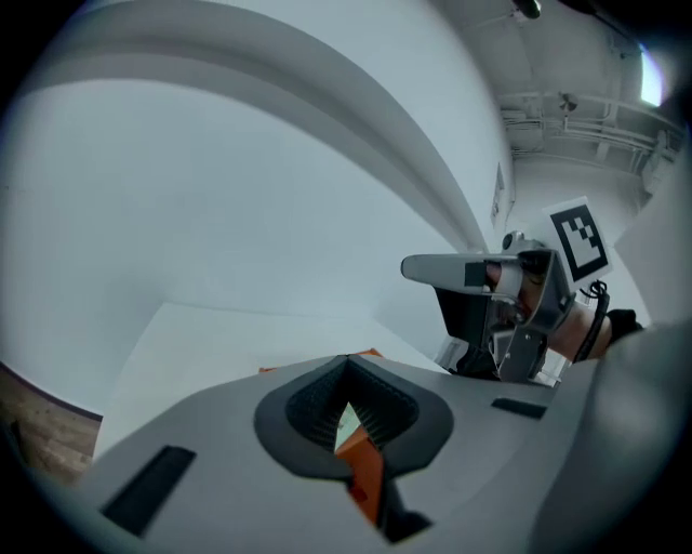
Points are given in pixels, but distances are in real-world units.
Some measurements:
**how far apart the point at [220, 298] and the point at [447, 264]**
~20.5 inches

**How far is the point at [394, 298] from where the picture was taken?**
~33.0 inches

**Could you figure out which of the point at [358, 259] and the point at [220, 298] is farther away?**
the point at [358, 259]

**how far between the point at [351, 130] and the point at [278, 378]**
~27.0 inches

